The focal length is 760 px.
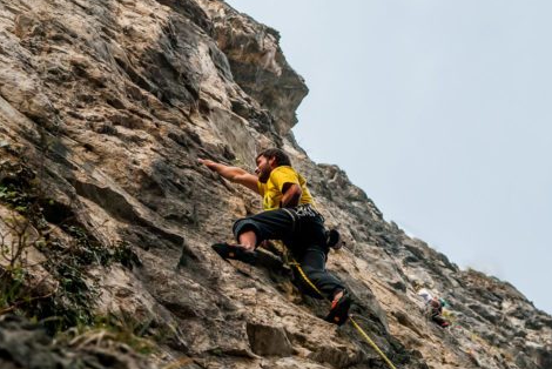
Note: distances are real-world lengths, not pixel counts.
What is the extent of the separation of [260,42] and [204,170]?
14.3m

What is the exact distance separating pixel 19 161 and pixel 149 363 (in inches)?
128

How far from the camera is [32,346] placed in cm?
266

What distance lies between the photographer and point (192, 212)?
8.09 meters

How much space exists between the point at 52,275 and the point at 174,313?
1350 mm

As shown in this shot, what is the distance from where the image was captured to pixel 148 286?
6059 millimetres

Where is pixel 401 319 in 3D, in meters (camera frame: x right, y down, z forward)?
(2.07, 2.23, 12.56)

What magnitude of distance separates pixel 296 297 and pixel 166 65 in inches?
198

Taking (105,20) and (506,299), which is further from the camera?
(506,299)

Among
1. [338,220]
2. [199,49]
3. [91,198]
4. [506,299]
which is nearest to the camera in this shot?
[91,198]

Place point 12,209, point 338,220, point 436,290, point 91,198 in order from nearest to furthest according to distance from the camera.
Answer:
1. point 12,209
2. point 91,198
3. point 338,220
4. point 436,290

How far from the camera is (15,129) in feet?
20.9

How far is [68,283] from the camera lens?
4927mm

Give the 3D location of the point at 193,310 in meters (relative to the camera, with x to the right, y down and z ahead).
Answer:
(-0.66, 1.01, 6.08)

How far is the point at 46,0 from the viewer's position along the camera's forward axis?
9.99 m

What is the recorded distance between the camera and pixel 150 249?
663 cm

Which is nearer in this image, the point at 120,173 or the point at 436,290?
the point at 120,173

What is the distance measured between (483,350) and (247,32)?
37.0 ft

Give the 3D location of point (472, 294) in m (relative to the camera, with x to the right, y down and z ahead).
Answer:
(7.26, 4.05, 27.97)

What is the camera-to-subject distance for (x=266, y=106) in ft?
83.3

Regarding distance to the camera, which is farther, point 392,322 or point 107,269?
point 392,322

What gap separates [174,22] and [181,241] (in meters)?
8.16

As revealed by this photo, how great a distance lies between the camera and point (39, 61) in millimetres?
8249
